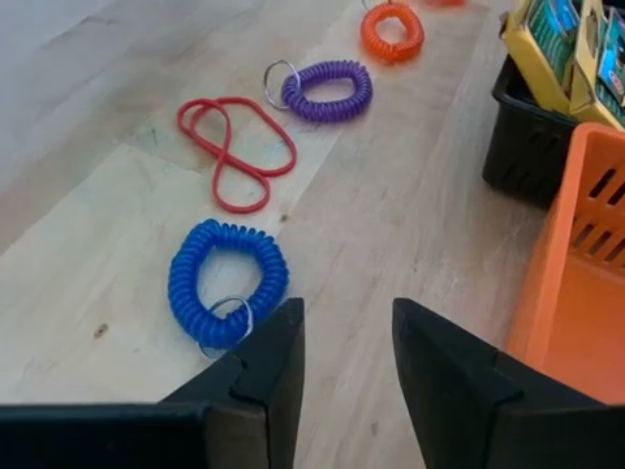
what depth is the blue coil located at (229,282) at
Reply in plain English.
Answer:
I'd estimate 16.4 centimetres.
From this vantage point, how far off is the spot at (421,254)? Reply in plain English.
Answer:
Roughly 18.0 centimetres.
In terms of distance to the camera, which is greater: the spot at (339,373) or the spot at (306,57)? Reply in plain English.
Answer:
That would be the spot at (306,57).
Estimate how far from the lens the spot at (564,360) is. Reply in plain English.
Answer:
Maybe 15.5 centimetres.
